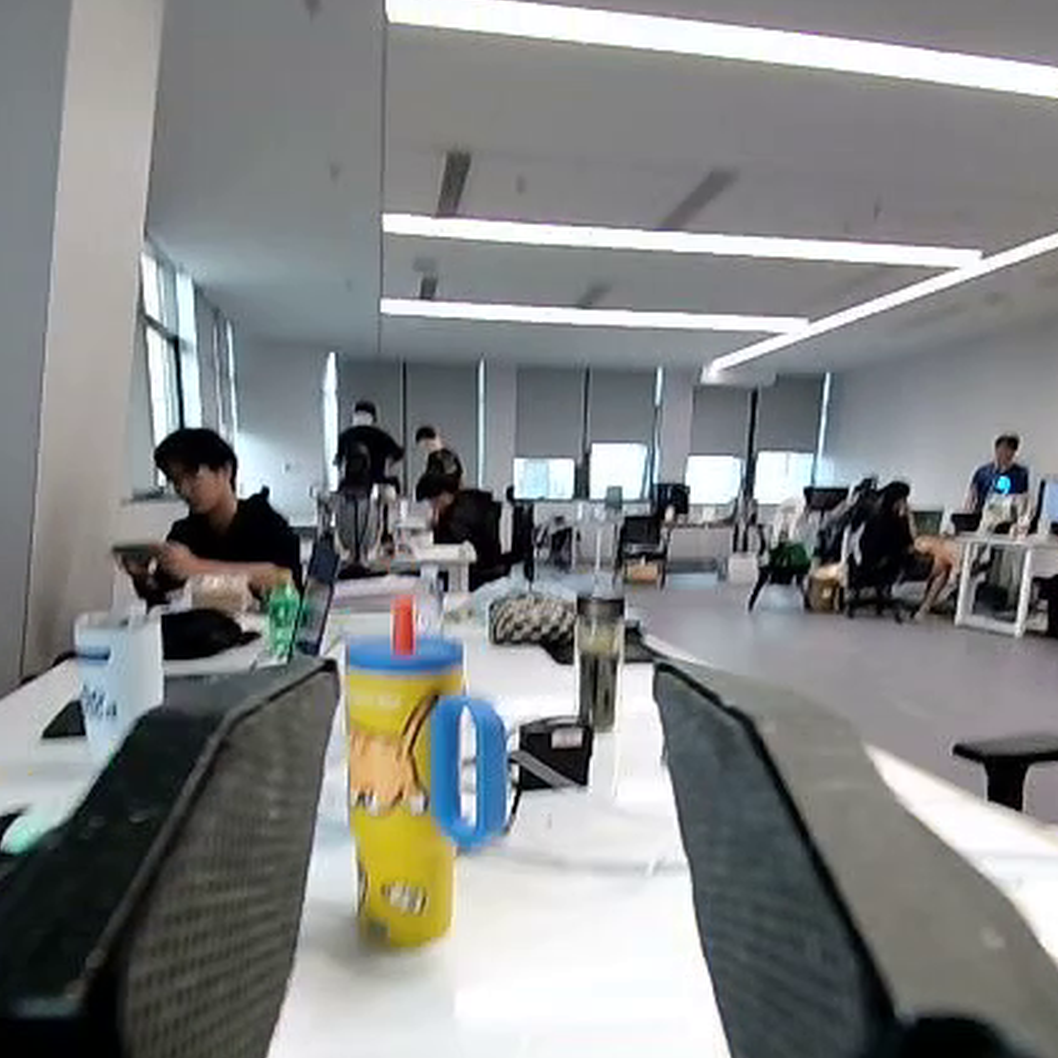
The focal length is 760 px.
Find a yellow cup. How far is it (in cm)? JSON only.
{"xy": [406, 857], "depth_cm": 52.6}
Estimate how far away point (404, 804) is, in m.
0.516
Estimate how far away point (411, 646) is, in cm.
51.4
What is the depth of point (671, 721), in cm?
9.0
